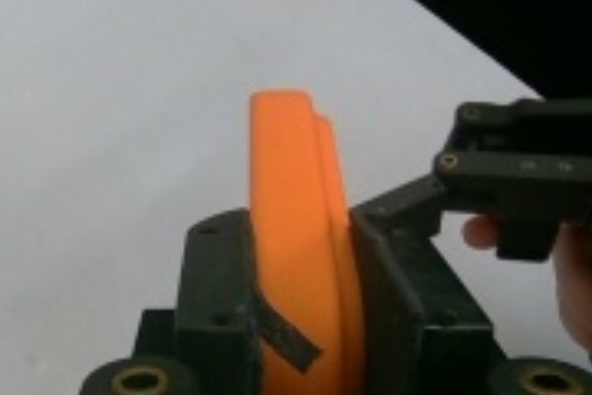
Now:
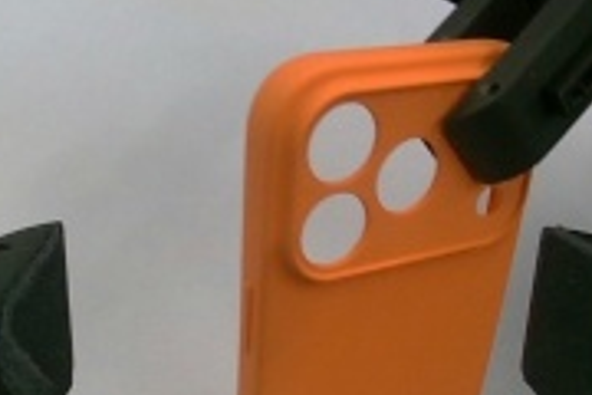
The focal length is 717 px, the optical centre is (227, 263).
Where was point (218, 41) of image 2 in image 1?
[227, 22]
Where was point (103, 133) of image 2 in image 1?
[116, 94]
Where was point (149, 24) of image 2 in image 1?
out of view
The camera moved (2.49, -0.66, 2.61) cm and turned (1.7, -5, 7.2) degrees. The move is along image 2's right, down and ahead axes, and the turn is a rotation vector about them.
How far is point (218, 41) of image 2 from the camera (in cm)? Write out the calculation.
Match in image 1: (227, 22)
Lens distortion: small
Corrected for the turn = (227, 22) rotated by (-1.7, 5, -7.2) degrees = (261, 43)
Disparity in x = 261 - 218 = 43 px
Pixels from centre = 261 - 227 = 34 px
Depth = (focal length * move right - pixels from centre * move ahead) / disparity = (717 * 2.49 - 34 * 2.61) / 43 = (1785.33 - 88.74) / 43 = 1696.59 / 43 = 39.5 cm
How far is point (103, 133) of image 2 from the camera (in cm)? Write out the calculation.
Match in image 1: (116, 94)
Lens distortion: small
Corrected for the turn = (116, 94) rotated by (-1.7, 5, -7.2) degrees = (161, 129)
Disparity in x = 161 - 103 = 58 px
Pixels from centre = 161 - 227 = -66 px
Depth = (focal length * move right - pixels from centre * move ahead) / disparity = (717 * 2.49 - (-66) * 2.61) / 58 = (1785.33 - (-172.26)) / 58 = 1957.59 / 58 = 33.8 cm
